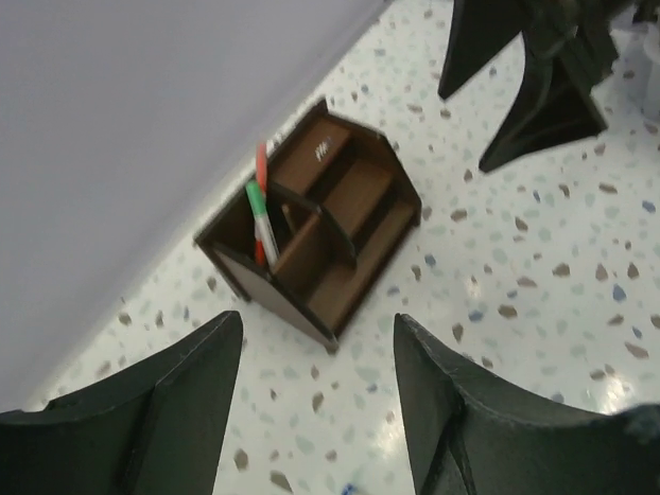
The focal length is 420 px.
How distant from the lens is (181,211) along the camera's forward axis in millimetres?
580

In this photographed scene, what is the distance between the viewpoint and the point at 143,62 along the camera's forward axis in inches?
17.77

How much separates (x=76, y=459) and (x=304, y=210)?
0.333 m

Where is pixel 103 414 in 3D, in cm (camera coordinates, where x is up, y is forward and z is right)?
(-2.6, 6.3, -3.5)

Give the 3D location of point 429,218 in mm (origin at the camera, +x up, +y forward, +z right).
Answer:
(35, 500, 120)

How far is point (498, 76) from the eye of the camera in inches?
23.76

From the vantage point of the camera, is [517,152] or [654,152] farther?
[654,152]

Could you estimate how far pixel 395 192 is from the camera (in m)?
0.456

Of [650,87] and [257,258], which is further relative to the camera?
[650,87]

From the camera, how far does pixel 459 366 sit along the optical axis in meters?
0.094

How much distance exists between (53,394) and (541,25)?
56.8 centimetres

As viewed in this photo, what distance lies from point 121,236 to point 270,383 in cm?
26.7

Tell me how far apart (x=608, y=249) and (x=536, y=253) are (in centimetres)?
7.5

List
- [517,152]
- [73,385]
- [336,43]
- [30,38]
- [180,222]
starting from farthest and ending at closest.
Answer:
[336,43] > [180,222] > [73,385] > [30,38] > [517,152]

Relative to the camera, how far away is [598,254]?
0.438 metres

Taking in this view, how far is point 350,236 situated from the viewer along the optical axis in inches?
15.96

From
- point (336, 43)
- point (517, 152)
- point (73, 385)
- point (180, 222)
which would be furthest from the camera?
point (336, 43)

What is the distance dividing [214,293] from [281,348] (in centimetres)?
11.4

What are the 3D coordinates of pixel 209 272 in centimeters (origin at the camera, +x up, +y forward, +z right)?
(-3.2, 51.6, -14.9)

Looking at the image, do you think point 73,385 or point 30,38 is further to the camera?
point 73,385

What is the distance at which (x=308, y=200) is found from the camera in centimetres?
37.7

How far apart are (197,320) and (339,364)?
17.7cm

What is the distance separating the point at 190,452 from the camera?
0.096 metres
